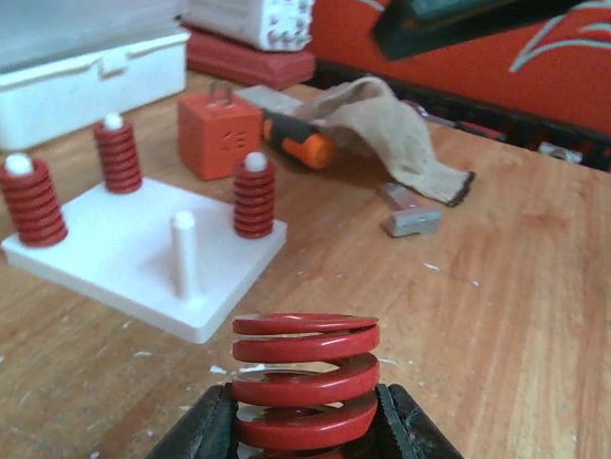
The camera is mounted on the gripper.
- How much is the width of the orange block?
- 7.7 cm.
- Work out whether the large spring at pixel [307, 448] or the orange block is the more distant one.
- The orange block.
